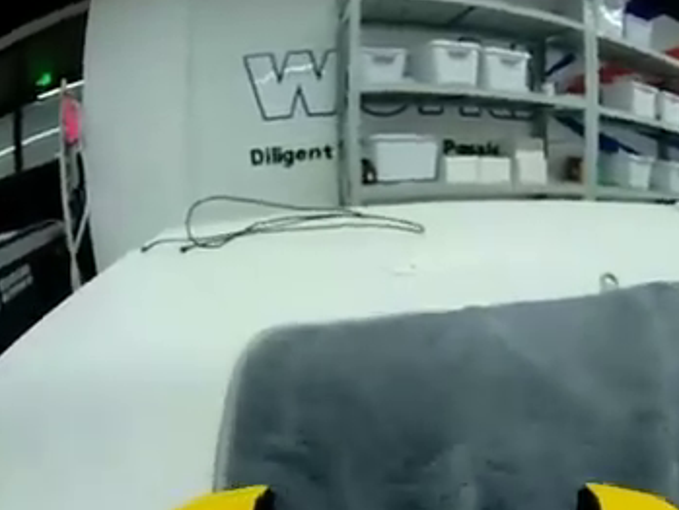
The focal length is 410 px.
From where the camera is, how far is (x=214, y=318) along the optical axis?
378 mm

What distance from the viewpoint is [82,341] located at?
34.9 cm

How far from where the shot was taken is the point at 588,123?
7.151 ft

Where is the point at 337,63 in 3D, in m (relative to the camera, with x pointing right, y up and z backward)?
(-0.064, 1.280, -2.564)

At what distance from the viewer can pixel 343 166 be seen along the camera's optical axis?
269.6cm

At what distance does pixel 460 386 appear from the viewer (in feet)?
0.73

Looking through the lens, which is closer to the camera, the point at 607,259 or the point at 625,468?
the point at 625,468

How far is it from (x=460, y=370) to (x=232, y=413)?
0.460 feet

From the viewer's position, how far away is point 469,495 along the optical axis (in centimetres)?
14.2

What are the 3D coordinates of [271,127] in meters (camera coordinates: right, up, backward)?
(-0.466, 0.831, -2.601)

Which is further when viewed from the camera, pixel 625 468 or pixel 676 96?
pixel 676 96

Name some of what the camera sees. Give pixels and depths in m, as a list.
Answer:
- grey plush towel (572,431): 0.168 m
- white tabletop (86,411): 0.231 m

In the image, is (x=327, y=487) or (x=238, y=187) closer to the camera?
(x=327, y=487)

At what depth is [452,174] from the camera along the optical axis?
246.8 cm

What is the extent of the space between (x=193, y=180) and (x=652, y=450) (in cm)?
270.8

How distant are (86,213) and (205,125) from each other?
93.3 centimetres

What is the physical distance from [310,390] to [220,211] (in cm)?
257.7

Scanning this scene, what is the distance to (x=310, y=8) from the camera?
2.45 m
